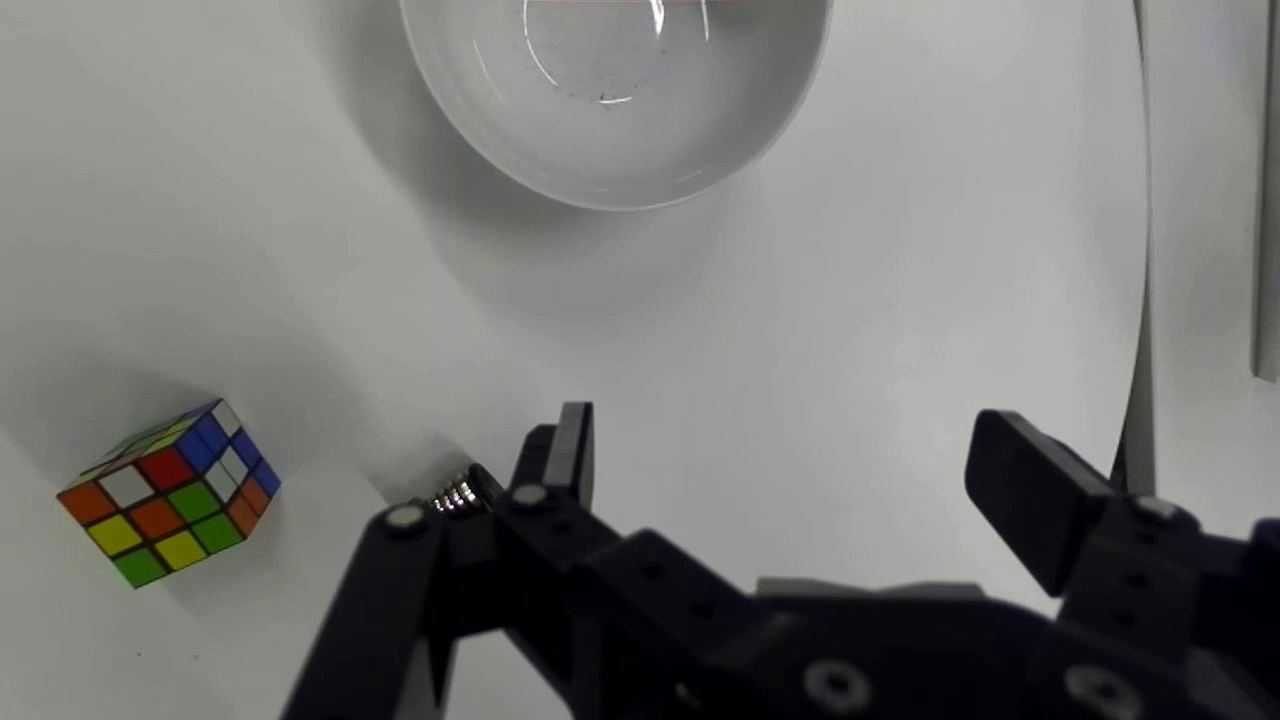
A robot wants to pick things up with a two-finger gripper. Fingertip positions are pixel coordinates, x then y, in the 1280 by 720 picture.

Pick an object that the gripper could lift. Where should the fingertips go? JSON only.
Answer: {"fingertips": [[96, 430], [266, 530]]}

